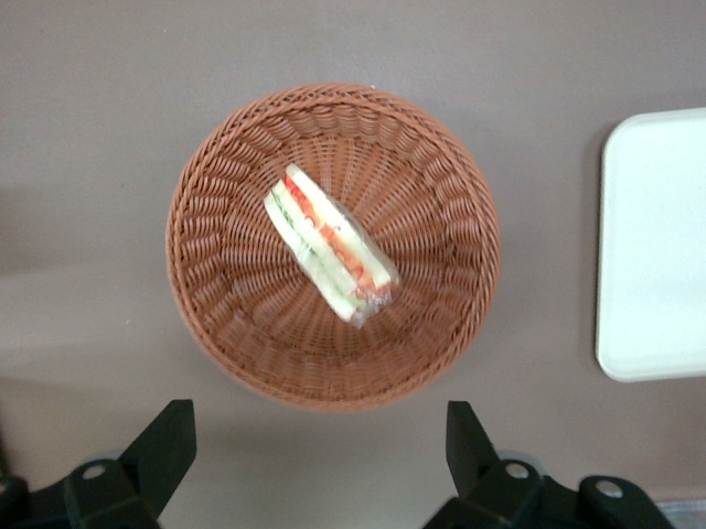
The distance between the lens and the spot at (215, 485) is 0.492 meters.
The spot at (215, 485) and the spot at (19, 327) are 0.273 meters apart.
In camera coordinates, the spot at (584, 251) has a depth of 0.428 meters.
